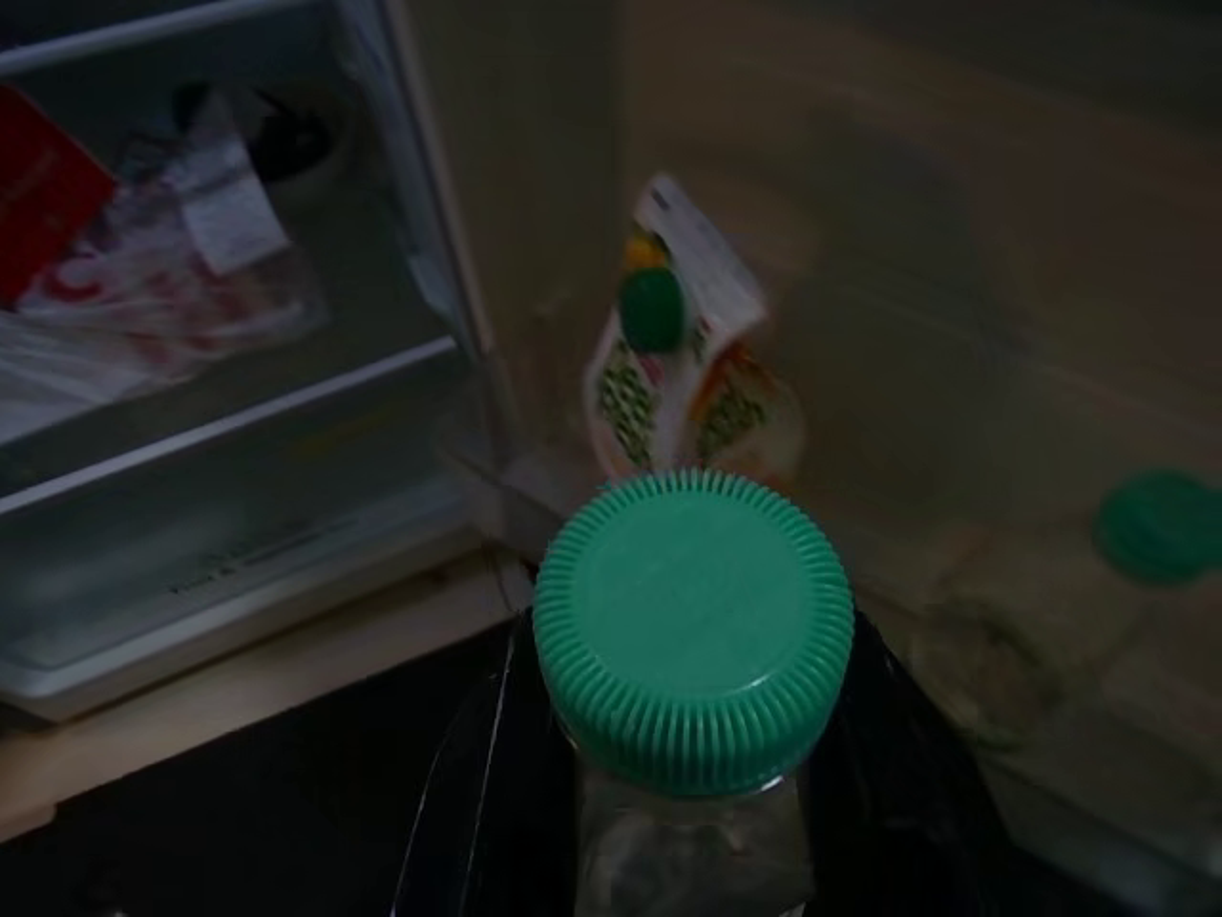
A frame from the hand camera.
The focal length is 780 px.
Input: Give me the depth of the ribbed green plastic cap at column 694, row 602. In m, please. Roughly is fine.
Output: Roughly 0.07 m from the viewpoint.
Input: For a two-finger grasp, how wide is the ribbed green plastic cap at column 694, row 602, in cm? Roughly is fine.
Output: That'd be about 3 cm.
